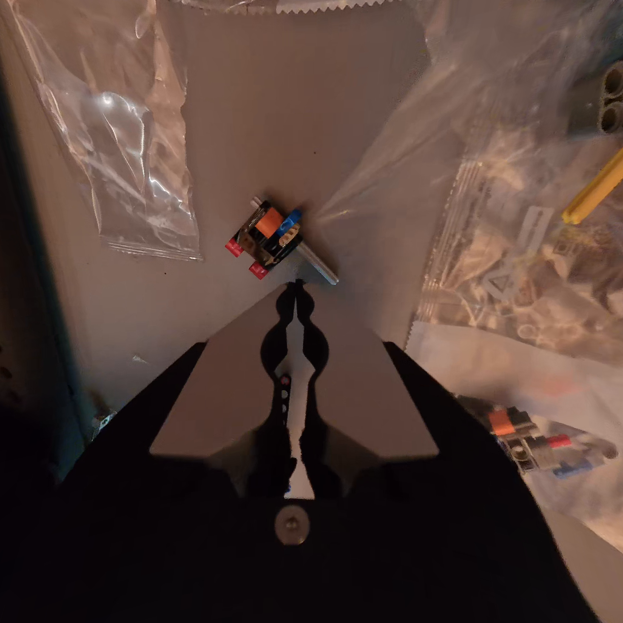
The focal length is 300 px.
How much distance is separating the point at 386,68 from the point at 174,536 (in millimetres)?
149

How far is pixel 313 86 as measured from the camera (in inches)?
4.70

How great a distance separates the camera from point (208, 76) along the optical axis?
12.2 cm

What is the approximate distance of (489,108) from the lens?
11.3 centimetres

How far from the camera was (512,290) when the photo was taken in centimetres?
13.8

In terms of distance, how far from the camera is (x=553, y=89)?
0.352 feet

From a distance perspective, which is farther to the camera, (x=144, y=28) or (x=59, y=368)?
(x=59, y=368)

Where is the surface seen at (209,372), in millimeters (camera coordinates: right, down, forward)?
(-28, 17, 82)

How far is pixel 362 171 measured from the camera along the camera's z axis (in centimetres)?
13.0

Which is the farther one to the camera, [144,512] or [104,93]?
[104,93]

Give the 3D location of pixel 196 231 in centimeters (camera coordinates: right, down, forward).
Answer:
(-6.0, -4.1, 15.3)

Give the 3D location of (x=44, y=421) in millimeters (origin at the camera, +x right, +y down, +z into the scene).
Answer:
(-196, 81, 211)

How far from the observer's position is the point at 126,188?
5.82 inches

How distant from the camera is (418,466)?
0.063 metres

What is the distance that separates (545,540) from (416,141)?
125 mm

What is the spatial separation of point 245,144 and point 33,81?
0.347ft

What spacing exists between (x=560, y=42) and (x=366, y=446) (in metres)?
0.137

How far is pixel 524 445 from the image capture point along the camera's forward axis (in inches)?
5.94

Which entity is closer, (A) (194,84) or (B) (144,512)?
(B) (144,512)

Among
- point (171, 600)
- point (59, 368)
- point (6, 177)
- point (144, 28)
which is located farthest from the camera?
point (59, 368)

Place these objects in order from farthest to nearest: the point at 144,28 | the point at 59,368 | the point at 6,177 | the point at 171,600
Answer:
the point at 59,368, the point at 6,177, the point at 144,28, the point at 171,600

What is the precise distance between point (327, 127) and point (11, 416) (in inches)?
11.42

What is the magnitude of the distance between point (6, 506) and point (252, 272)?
0.249 meters
